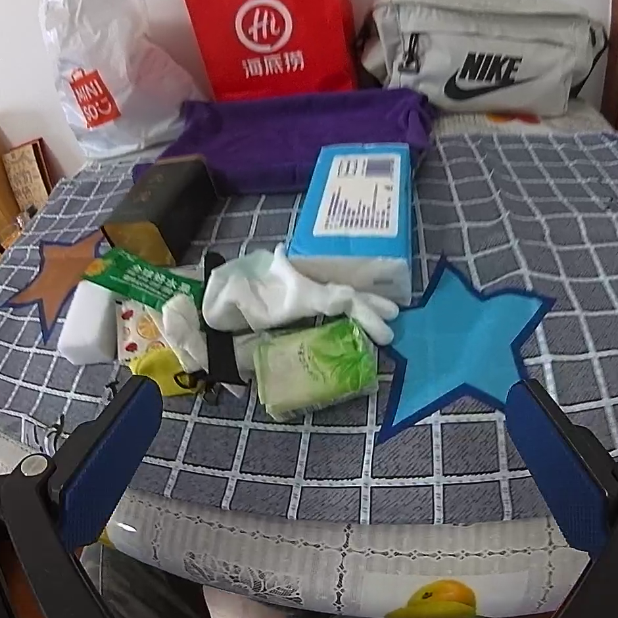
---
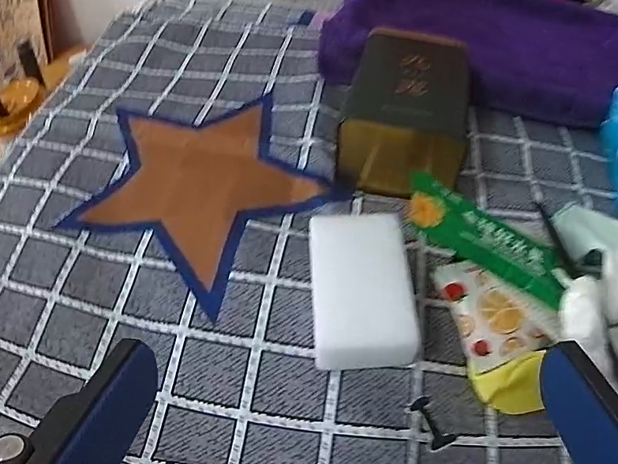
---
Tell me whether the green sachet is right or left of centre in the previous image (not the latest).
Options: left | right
left
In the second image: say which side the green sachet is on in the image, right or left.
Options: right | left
right
